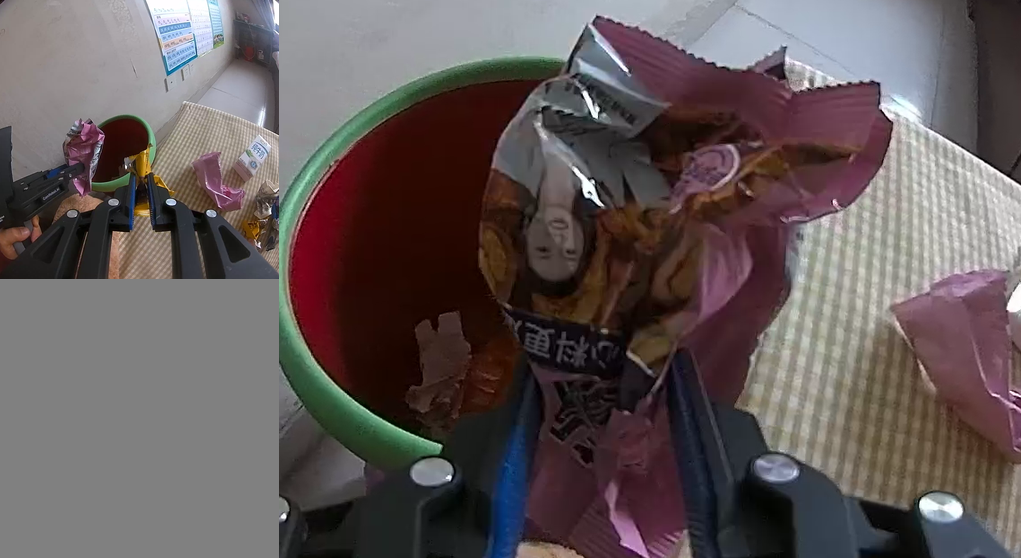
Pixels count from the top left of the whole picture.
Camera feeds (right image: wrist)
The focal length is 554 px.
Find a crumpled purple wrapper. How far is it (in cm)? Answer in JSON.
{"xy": [657, 222], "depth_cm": 10.0}
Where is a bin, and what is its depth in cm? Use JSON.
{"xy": [316, 222], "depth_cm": 26.0}
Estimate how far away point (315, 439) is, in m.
0.571
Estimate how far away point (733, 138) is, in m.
0.114
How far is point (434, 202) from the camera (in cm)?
35.8
